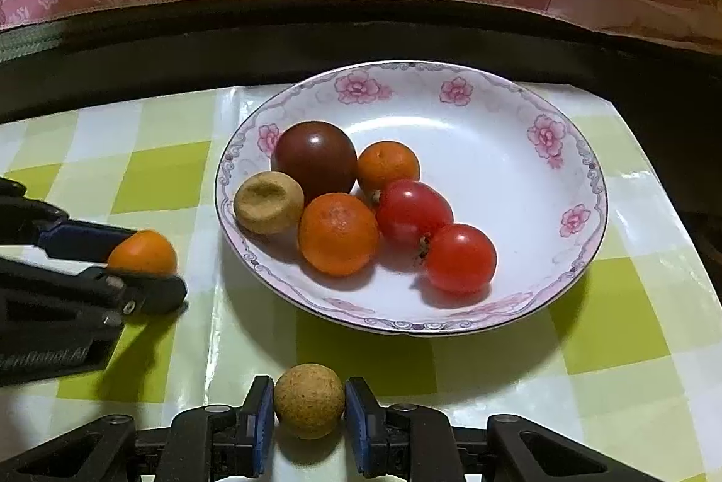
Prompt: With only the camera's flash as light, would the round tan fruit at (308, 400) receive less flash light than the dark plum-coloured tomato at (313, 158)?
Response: No.

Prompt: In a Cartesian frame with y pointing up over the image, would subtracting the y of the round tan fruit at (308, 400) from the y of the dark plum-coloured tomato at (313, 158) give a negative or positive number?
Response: Positive.

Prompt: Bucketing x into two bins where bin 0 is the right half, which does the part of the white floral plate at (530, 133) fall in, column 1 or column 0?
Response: Column 0.

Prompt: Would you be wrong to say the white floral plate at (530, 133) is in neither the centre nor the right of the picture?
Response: Yes.

